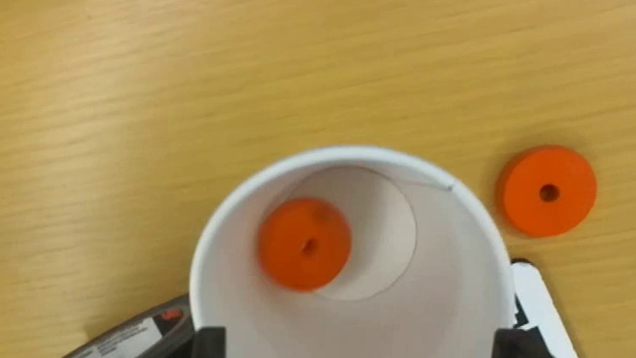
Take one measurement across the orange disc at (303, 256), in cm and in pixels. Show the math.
Physical span ≈ 3.8 cm
Edges: (303, 197), (303, 291)
Span in pixels = 291 - 197 = 94 px
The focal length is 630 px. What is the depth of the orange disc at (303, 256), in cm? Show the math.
Distance from the camera = focal length × physical span / span in pixels = 630 × 3.8 / 94 = 25.5 cm
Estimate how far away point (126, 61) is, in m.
0.272
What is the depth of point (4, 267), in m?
0.307
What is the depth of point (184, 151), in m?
0.278
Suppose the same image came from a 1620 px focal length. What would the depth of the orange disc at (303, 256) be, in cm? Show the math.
Distance from the camera = focal length × physical span / span in pixels = 1620 × 3.8 / 94 = 65.5 cm
